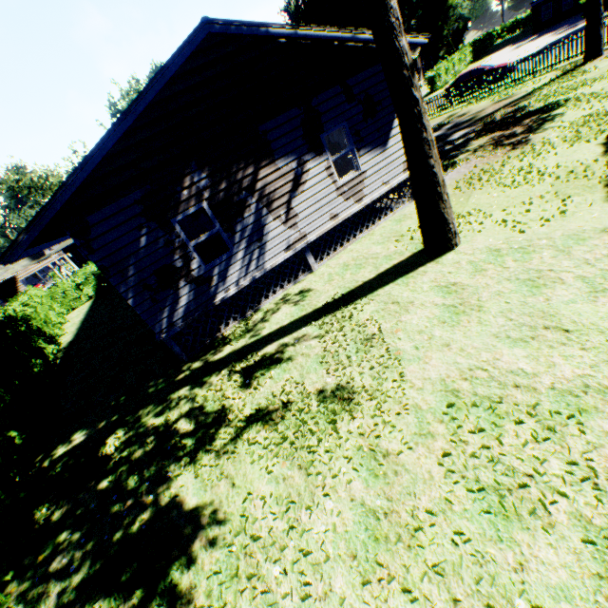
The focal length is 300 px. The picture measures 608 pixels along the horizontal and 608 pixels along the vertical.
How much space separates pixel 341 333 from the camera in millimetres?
6863

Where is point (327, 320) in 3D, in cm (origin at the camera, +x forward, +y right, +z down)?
(755, 58, 41)

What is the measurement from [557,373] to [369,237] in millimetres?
7266

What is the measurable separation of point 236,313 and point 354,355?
5365 mm

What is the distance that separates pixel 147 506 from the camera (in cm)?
533

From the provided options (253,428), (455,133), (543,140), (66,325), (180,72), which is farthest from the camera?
(66,325)

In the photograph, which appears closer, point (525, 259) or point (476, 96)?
point (525, 259)

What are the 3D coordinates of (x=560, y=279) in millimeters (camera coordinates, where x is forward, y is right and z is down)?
(5371, 4523, -428)

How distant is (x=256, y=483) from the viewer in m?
4.77

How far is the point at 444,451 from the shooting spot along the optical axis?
151 inches

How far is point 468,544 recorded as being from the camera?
3119mm

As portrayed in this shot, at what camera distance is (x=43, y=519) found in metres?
6.14

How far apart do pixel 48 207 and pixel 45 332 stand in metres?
12.3

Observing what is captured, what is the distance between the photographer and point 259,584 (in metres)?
3.64

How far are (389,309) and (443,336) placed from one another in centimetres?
154

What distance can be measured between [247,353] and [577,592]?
665 centimetres

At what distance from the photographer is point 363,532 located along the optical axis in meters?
3.61

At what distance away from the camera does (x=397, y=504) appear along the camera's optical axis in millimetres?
3684

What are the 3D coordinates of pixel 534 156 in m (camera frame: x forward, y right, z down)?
(9.78, 7.41, -4.75)

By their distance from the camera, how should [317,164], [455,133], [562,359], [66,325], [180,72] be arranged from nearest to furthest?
[562,359], [180,72], [317,164], [455,133], [66,325]

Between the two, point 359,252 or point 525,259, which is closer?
point 525,259

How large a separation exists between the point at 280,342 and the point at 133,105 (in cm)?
612

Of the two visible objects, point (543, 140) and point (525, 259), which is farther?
point (543, 140)
